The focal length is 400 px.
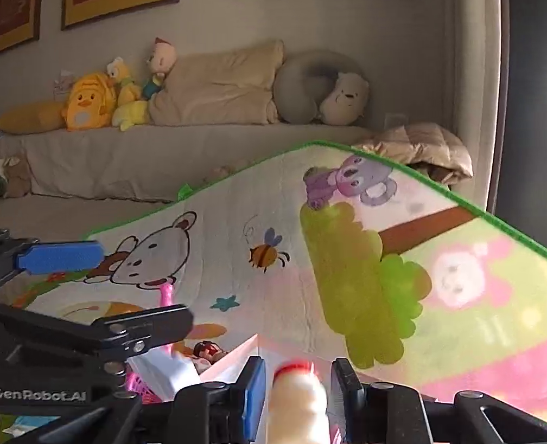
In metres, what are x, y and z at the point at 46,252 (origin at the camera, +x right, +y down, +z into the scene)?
(-0.144, 0.016, 0.228)

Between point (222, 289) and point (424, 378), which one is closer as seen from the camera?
point (424, 378)

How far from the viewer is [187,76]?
1.403 metres

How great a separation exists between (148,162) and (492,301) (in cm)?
125.6

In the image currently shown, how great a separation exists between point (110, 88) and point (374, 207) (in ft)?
4.760

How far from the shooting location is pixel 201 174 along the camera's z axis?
1347 millimetres

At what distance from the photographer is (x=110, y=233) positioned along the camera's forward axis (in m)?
0.924

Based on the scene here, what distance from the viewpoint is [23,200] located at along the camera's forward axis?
1517 millimetres

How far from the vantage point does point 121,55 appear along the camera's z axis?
1.589m

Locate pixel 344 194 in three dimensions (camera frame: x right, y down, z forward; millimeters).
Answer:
(108, -42, 609)

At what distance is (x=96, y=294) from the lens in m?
0.661

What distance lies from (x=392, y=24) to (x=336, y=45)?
0.210 metres

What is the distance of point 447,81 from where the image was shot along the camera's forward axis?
0.926 meters

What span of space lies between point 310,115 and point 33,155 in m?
1.255

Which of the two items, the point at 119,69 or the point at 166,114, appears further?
the point at 119,69

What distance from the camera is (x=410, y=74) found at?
4.107 feet

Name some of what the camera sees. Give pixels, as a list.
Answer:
- box (237, 362)
- red cap (296, 366)

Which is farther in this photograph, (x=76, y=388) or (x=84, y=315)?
(x=84, y=315)
